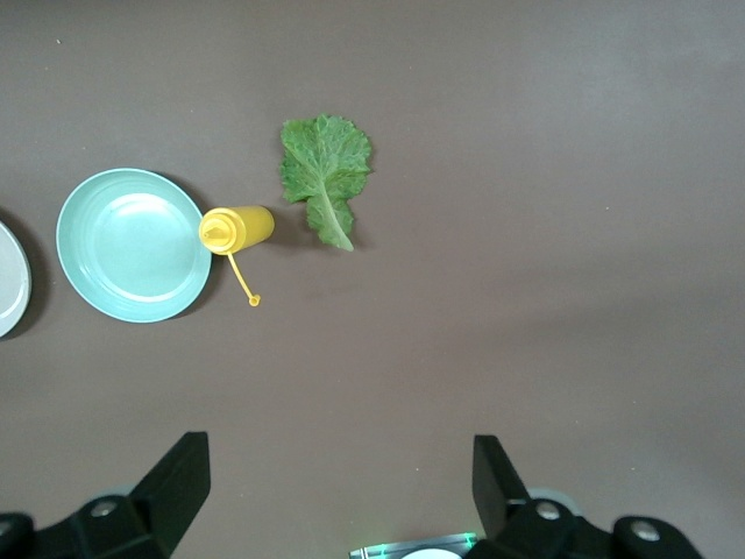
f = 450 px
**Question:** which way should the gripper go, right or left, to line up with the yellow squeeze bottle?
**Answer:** Left.

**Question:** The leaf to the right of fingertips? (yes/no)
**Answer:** No.

